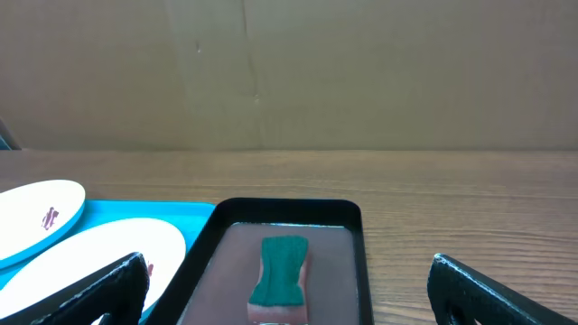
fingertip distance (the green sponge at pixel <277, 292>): 20 cm
